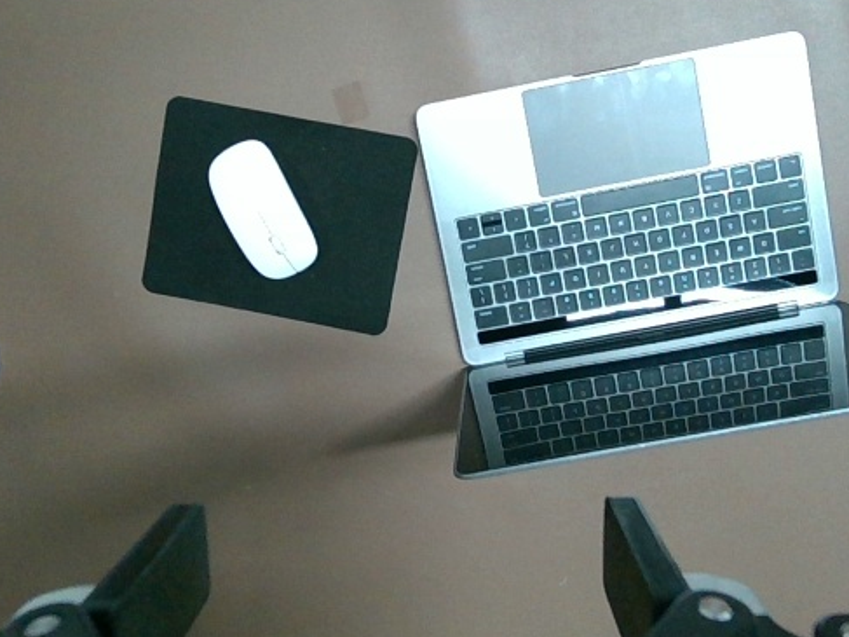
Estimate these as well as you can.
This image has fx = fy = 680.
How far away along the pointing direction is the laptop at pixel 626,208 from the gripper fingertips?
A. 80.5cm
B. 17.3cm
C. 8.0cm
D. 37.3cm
D
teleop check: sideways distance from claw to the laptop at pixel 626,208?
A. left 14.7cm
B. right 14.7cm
B
